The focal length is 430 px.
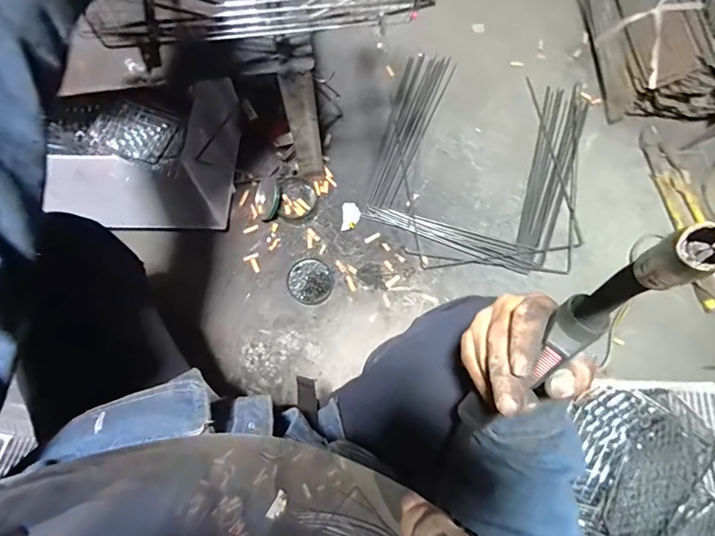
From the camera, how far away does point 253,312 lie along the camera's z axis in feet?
2.981

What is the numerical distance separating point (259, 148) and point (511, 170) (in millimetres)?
594

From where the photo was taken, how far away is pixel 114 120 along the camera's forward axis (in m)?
0.704

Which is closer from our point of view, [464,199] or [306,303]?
[306,303]

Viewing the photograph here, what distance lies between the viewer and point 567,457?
0.359 metres

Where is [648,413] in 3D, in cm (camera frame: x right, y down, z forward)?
(40.8, 20.4, 60.5)

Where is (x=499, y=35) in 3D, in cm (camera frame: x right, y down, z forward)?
(35.5, -58.2, 107.7)

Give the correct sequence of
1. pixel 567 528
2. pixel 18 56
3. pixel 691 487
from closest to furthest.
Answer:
1. pixel 18 56
2. pixel 567 528
3. pixel 691 487

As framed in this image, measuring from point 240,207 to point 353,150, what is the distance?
0.288 m

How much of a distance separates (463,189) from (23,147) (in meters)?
0.862

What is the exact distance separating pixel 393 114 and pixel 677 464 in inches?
33.29

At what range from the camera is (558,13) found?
108.3cm

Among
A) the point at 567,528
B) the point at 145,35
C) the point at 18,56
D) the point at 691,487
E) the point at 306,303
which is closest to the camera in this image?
the point at 18,56

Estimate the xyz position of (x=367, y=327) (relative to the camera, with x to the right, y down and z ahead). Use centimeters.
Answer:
(2.1, 12.4, 89.7)

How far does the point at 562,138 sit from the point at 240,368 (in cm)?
89.3

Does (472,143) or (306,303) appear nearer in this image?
(306,303)

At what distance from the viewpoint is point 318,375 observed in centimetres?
88.6

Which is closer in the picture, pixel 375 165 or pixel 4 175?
pixel 4 175

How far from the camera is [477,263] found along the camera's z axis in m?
0.922

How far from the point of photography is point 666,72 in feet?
2.859

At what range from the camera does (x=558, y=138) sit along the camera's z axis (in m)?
1.015

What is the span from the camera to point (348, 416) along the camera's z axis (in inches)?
19.09

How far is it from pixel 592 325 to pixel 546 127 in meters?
0.913
